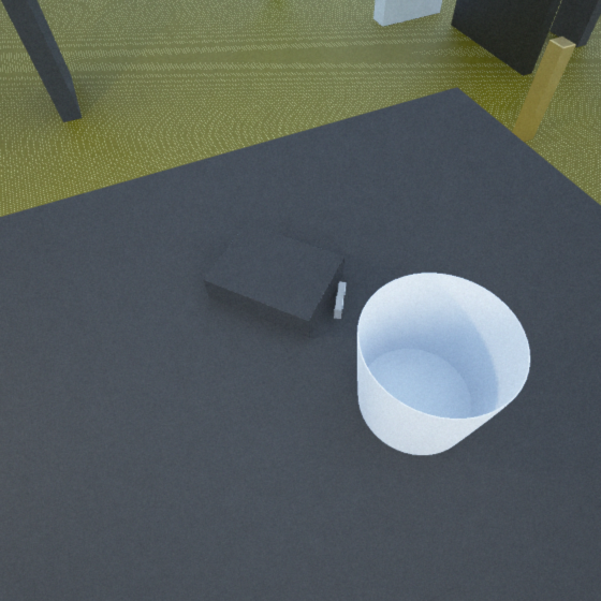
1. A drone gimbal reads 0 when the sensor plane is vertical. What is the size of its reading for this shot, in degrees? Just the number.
55
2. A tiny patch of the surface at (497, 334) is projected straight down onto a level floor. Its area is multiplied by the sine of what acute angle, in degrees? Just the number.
4
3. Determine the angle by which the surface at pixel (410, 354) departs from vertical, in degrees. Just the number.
88
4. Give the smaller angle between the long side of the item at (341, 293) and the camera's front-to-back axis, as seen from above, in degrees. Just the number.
13
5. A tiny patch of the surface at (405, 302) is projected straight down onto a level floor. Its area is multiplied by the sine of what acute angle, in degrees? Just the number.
5
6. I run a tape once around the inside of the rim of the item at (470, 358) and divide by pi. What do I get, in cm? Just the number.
20
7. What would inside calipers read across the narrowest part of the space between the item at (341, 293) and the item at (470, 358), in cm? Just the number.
9
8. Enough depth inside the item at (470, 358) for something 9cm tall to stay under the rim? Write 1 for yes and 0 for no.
1
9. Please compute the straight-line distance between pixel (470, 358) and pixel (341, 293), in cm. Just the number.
23
